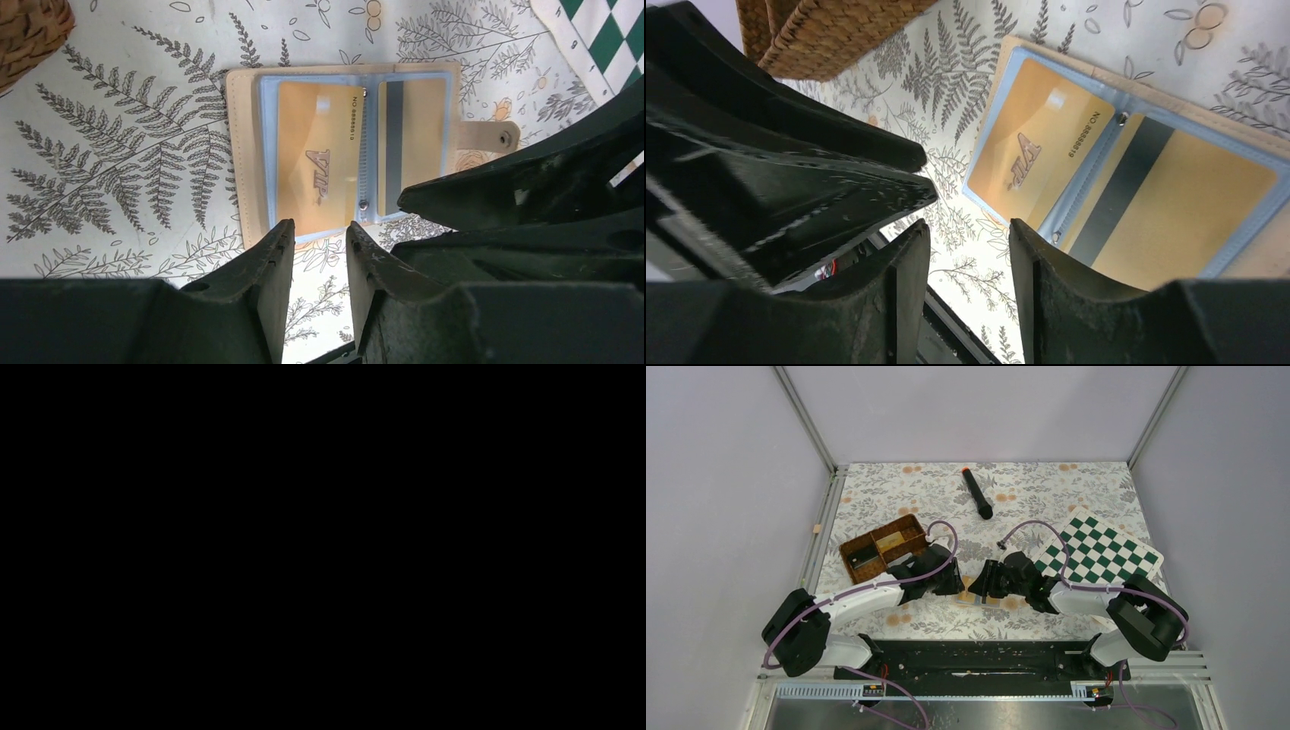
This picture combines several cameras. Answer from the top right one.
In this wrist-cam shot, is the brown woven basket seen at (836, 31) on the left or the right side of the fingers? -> left
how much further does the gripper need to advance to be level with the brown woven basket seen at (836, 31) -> 17.2 centimeters
